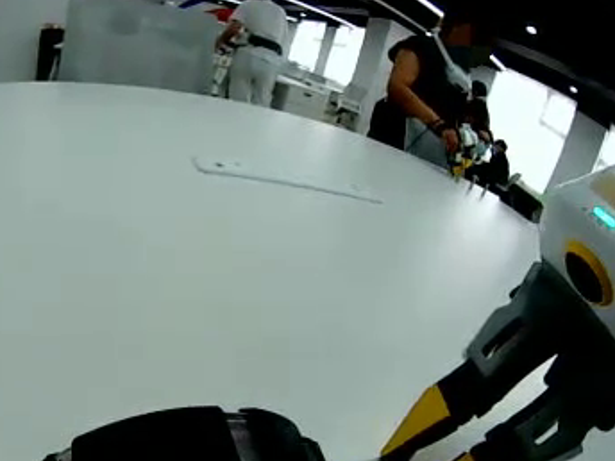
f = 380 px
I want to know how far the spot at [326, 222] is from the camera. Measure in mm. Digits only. 458
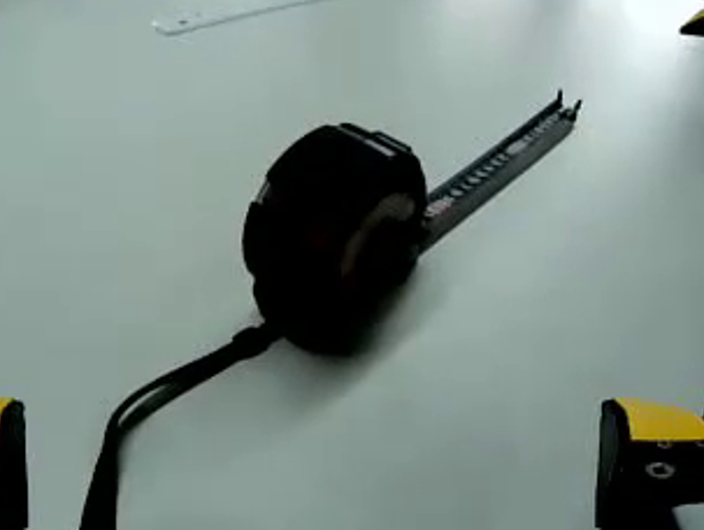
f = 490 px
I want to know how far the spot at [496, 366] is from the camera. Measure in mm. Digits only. 232
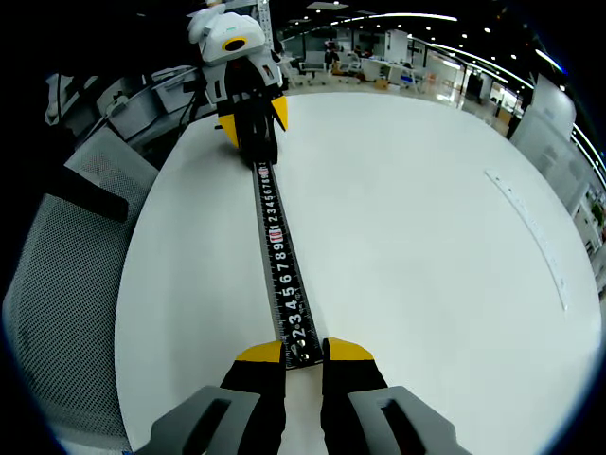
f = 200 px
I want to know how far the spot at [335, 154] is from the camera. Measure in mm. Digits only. 248
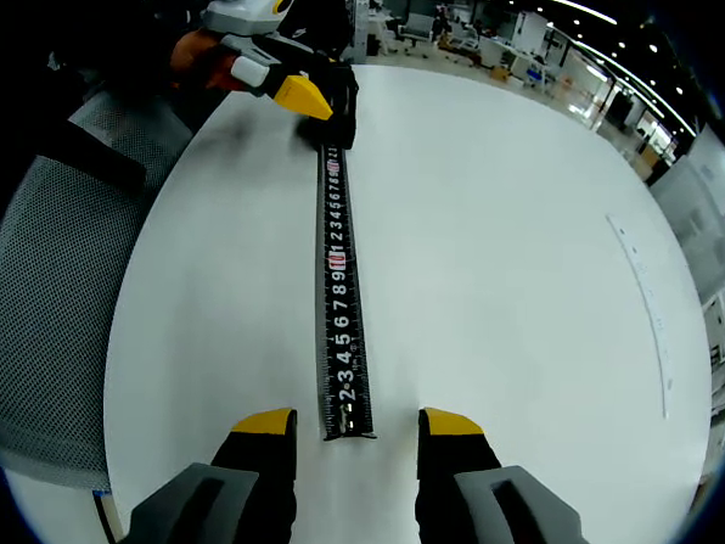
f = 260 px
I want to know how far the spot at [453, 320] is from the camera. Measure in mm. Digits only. 157
